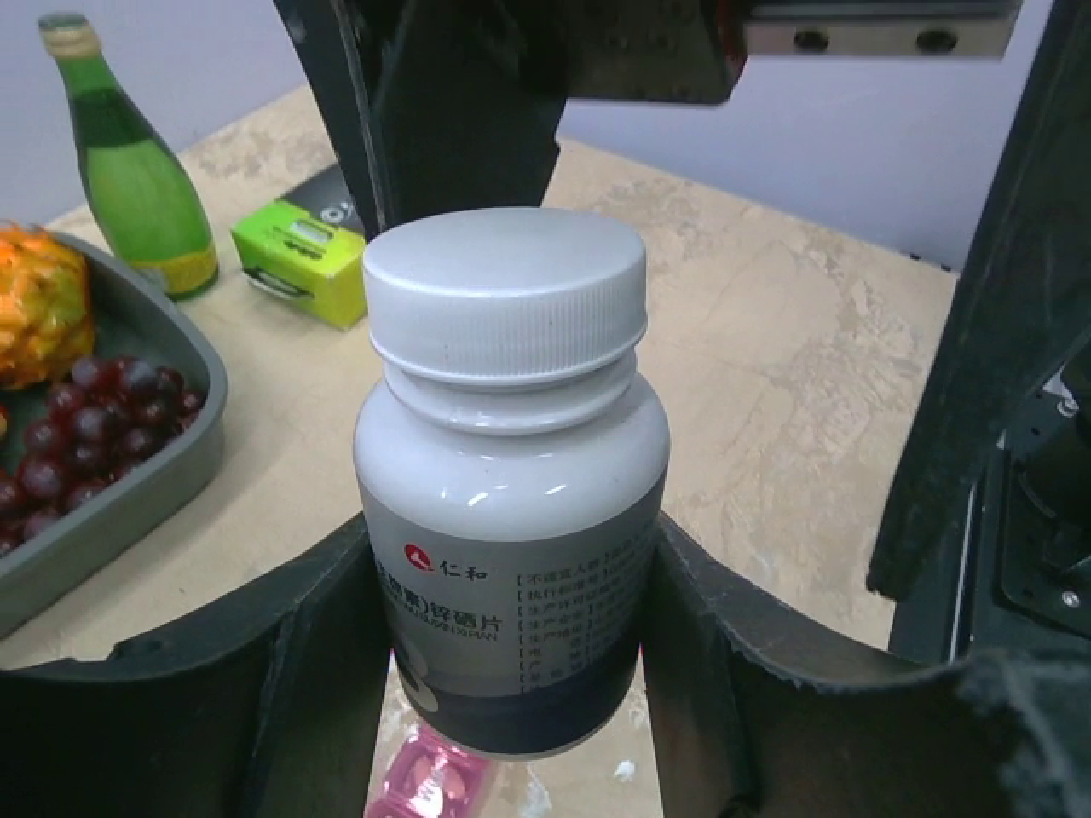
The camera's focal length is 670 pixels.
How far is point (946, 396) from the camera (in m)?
0.076
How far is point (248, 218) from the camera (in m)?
0.488
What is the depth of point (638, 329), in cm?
9.0
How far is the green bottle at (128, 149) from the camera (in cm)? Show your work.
Real span ≈ 5.5 cm
Endpoints: (81, 173), (159, 134)
Span in pixels = √((159 − 81)² + (173 − 134)²) = 87 px
Depth = focal length × real span ÷ span in pixels = 670 × 5.5 ÷ 87 = 42.4 cm
